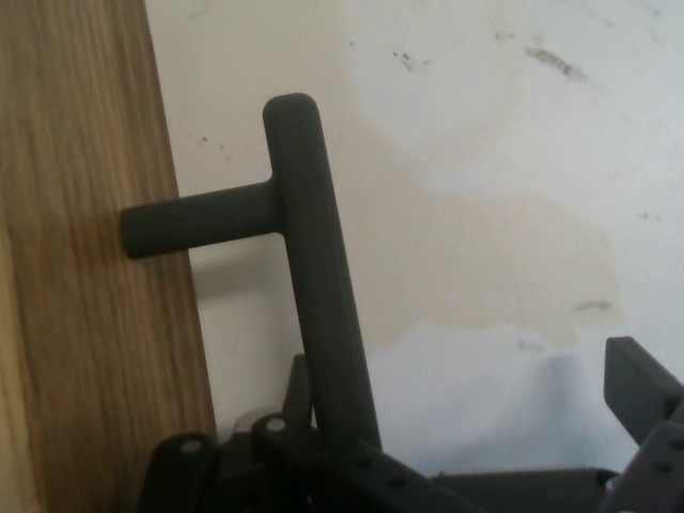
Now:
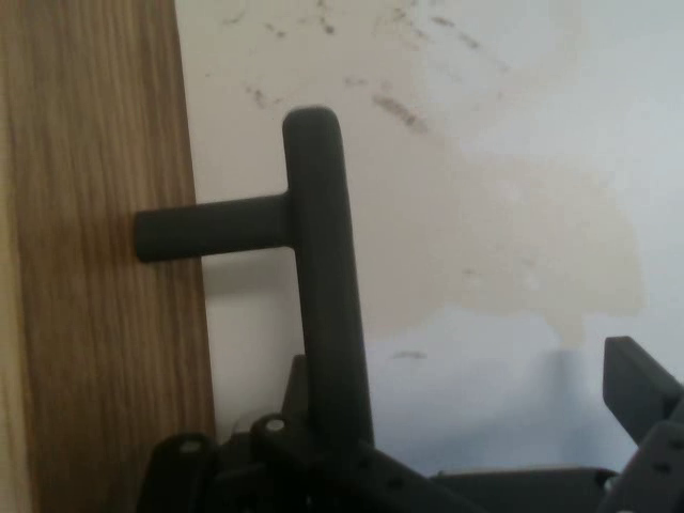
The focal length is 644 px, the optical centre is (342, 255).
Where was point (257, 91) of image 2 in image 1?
[407, 52]
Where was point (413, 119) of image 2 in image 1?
[572, 67]
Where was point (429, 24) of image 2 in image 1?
out of view
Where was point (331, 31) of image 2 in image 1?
out of view
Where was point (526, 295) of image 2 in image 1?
out of view
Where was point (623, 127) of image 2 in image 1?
out of view
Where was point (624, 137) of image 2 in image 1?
out of view
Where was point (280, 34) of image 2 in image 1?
out of view
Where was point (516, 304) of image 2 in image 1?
out of view
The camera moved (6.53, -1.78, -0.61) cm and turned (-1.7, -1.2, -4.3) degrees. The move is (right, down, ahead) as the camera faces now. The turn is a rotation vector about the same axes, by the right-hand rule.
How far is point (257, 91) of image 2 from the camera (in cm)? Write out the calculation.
Match in image 1: (407, 52)
Lens distortion: small
Corrected for the turn = (407, 52) rotated by (1.7, 1.2, 4.3) degrees = (437, 36)
Shift in x = 437 - 257 = 180 px
Pixels from centre = 437 - 342 = 95 px
Depth = (focal length * move right - pixels from centre * move ahead) / shift = (644 * 6.53 - 95 * (-0.61)) / 180 = (4205.32 - (-57.95)) / 180 = 4263.27 / 180 = 23.7 cm
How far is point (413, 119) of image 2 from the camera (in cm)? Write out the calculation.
Match in image 1: (572, 67)
Lens distortion: small
Corrected for the turn = (572, 67) rotated by (1.7, 1.2, 4.3) degrees = (604, 63)
Shift in x = 604 - 413 = 191 px
Pixels from centre = 604 - 342 = 262 px
Depth = (focal length * move right - pixels from centre * move ahead) / shift = (644 * 6.53 - 262 * (-0.61)) / 191 = (4205.32 - (-159.82)) / 191 = 4365.14 / 191 = 22.9 cm
